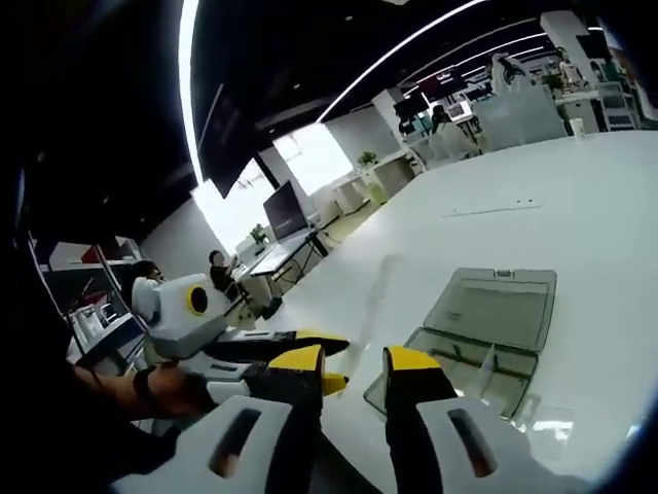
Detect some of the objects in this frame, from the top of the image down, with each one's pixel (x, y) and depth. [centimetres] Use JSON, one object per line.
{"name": "black monitor", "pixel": [449, 81], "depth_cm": 194.9}
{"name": "black monitor", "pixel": [484, 90], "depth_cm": 348.4}
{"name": "black monitor", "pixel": [406, 109], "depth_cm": 326.9}
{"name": "black wall-mounted television", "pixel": [228, 139], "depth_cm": 73.3}
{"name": "white chair", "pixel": [459, 146], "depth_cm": 189.9}
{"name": "white chair", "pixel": [433, 151], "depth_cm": 208.7}
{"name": "green potted plant", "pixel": [367, 159], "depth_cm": 436.6}
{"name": "white desk", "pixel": [393, 172], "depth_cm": 400.5}
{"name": "white desk", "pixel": [350, 195], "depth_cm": 463.2}
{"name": "black monitor", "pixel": [285, 215], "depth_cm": 98.4}
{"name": "green potted plant", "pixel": [258, 234], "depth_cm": 267.1}
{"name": "white desk", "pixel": [255, 276], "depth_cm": 93.6}

